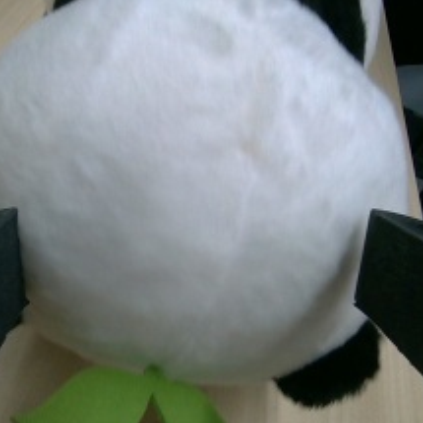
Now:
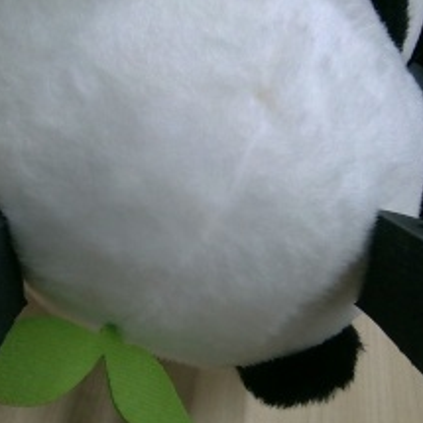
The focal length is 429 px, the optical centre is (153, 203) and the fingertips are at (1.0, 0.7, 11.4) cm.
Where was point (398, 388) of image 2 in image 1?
[418, 384]
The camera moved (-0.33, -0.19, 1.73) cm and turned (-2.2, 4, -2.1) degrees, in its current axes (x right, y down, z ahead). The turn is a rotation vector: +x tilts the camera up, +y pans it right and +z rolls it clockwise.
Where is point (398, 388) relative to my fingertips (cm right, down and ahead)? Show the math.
Match in image 1: (418, 384)
Lens distortion: small
With the camera's turn undone = (418, 384) rotated by (2.2, -4, 2.1) degrees = (369, 367)
Disparity in x = 369 - 398 = -29 px
Pixels from centre = 369 - 153 = 216 px
Depth = (focal length * move right - pixels from centre * move ahead) / disparity = (429 * (-0.33) - 216 * 1.73) / (-29) = (-141.57 - 373.68) / (-29) = -515.25 / (-29) = 17.8 cm
Right of the camera: about 10.3 cm
Down from the camera: about 7.8 cm
Offset = (right, down, depth) - fingertips = (10.3, 7.8, 17.8) - (1.0, 0.7, 11.4) = (9.3, 7.1, 6.4) cm
Would closing now pinch that exact spot? no
